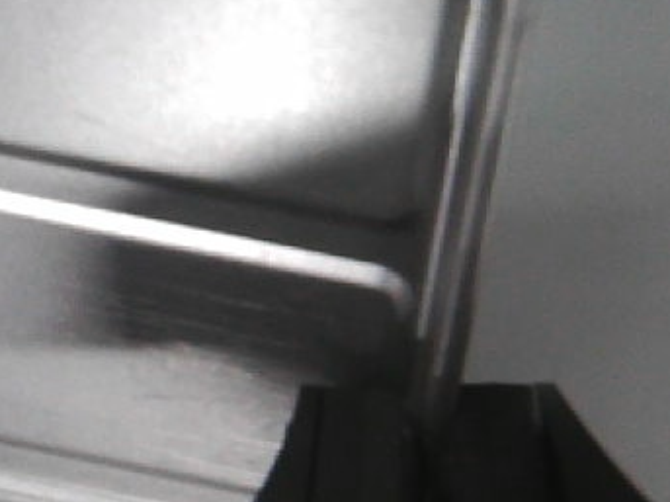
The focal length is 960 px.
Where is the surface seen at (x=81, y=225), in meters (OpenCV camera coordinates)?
(-0.035, -0.004, 0.137)

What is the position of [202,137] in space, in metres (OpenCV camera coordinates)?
(-0.018, -0.016, 0.133)

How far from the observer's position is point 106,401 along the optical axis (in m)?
0.147

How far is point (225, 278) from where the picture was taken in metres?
0.136

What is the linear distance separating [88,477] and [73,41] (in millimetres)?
66

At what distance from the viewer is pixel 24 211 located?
0.452ft

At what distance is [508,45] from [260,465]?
7.1cm

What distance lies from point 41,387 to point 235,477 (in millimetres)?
31

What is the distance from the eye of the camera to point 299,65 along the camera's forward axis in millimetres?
127

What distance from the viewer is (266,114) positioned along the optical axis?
130 millimetres

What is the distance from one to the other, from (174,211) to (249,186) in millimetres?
11

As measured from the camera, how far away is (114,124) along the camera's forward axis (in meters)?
0.134

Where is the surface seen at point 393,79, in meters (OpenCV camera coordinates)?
(0.008, -0.023, 0.125)

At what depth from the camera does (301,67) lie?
0.127m

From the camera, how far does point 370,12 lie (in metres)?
0.123

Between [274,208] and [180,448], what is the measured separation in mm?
41

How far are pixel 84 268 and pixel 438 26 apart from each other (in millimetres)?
60

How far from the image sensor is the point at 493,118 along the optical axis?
12.3cm
